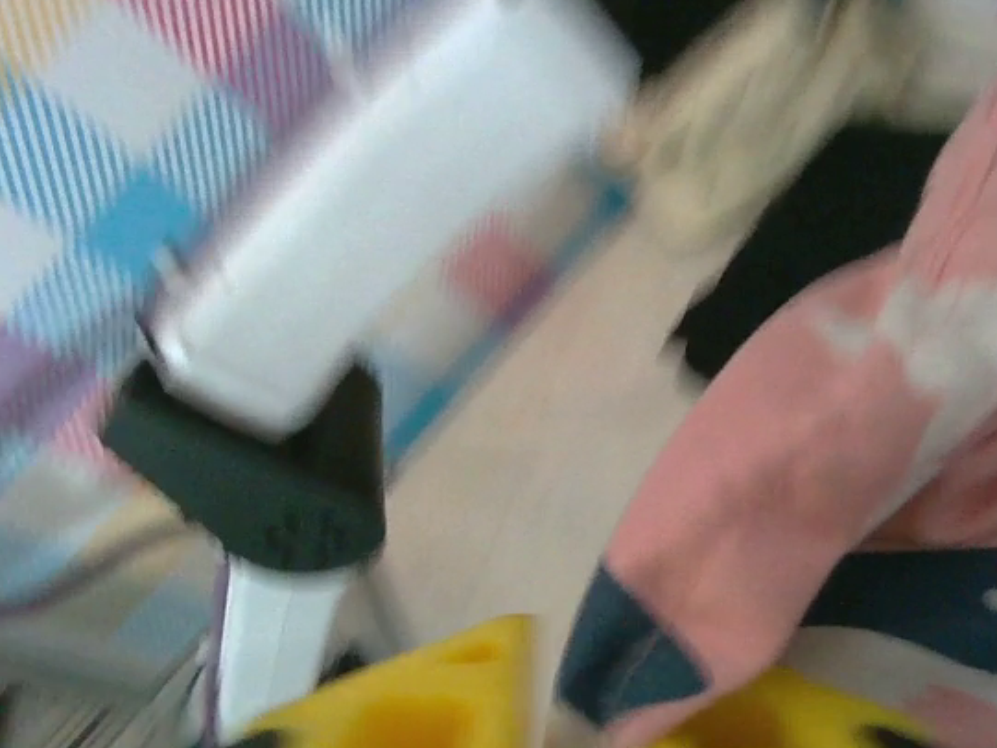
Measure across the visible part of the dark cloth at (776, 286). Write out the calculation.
Physical size ≈ 24.5 cm
Endpoints: (697, 375), (915, 133)
Size in the image = √((915 - 697)² + (375 - 133)²) = 326 px
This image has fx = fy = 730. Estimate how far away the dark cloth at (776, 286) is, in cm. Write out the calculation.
Depth = focal length · physical size / size in the image = 730 · 24.5 / 326 = 54.9 cm
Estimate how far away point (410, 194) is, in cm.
21.7
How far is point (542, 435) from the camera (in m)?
0.63
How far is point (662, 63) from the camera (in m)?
0.20
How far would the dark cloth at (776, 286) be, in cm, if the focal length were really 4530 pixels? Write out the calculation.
Depth = focal length · physical size / size in the image = 4530 · 24.5 / 326 = 340.4 cm
